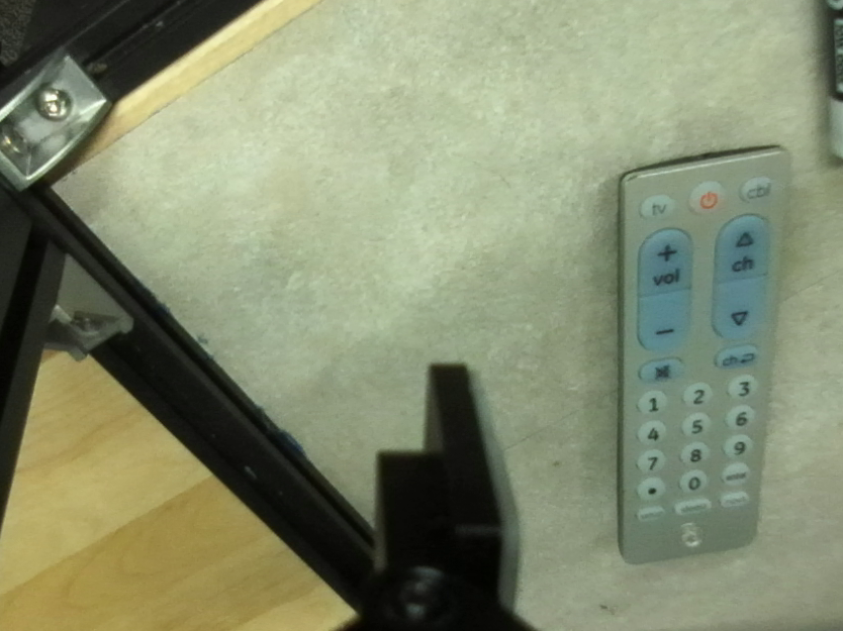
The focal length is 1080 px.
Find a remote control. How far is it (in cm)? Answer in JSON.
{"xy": [700, 202], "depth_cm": 30.8}
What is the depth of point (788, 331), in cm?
36.4
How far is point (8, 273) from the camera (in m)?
0.264
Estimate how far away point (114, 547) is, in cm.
39.5
